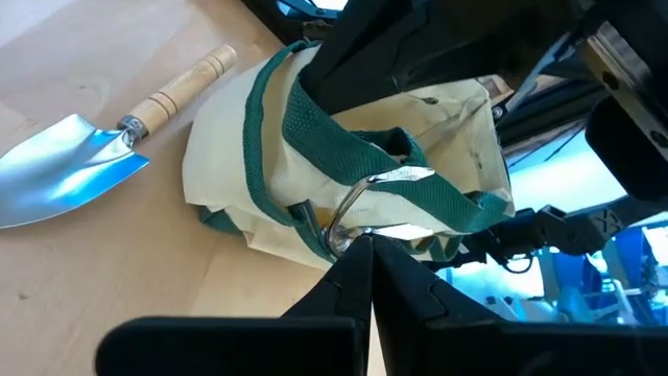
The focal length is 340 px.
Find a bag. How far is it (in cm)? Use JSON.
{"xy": [277, 160], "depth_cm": 13.4}
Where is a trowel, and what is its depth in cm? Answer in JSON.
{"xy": [75, 160], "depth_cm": 16.6}
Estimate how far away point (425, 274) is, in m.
0.076
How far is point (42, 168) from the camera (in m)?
0.155
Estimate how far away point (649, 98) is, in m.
0.086
